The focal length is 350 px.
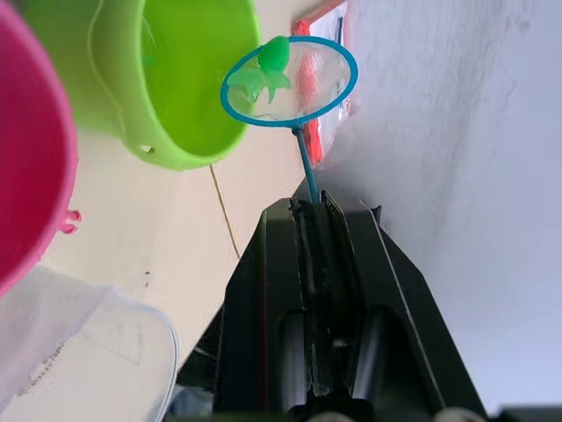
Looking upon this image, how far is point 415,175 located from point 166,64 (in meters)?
0.721

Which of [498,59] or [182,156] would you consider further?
[498,59]

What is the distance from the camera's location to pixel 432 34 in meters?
0.652

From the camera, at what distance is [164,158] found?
0.184 meters

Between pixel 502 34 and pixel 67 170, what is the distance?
0.739 metres

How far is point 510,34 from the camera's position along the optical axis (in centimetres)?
60.3

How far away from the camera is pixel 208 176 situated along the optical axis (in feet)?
1.206

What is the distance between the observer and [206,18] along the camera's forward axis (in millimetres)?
221

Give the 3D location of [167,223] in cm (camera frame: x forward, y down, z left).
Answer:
(31.3, 1.4, 10.4)

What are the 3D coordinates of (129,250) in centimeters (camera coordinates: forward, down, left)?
(27.4, 3.3, 12.1)

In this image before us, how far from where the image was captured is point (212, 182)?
14.85 inches

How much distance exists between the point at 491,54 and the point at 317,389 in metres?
0.756

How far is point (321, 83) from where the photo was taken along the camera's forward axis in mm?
186

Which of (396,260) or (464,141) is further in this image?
(464,141)

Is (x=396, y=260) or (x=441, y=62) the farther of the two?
(x=441, y=62)

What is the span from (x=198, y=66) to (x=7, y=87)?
124 millimetres

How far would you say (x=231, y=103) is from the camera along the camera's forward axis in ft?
0.624
